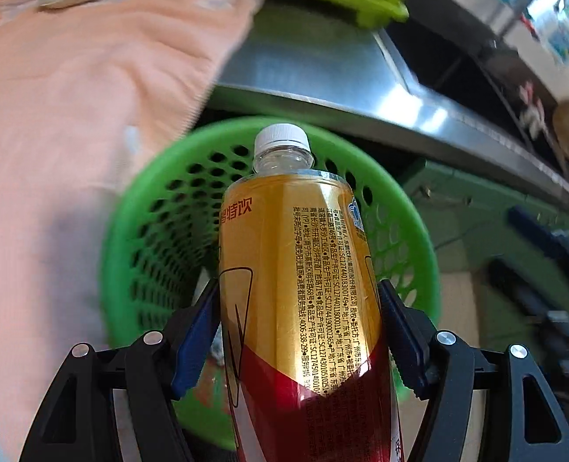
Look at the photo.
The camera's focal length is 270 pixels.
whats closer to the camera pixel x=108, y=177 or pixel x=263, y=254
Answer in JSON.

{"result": "pixel x=263, y=254"}

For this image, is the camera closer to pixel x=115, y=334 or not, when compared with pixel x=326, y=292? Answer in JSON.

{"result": false}

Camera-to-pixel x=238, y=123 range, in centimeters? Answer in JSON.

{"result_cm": 21.3}

